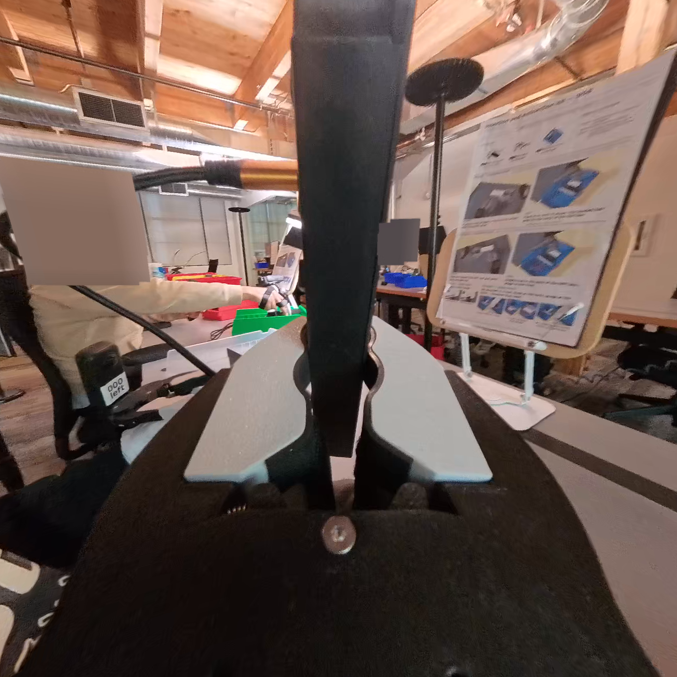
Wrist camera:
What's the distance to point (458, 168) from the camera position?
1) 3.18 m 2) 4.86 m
2)
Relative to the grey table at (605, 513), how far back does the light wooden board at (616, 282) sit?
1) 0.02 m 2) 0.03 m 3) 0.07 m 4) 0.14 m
3)
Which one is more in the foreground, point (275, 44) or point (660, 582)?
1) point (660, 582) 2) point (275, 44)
1)
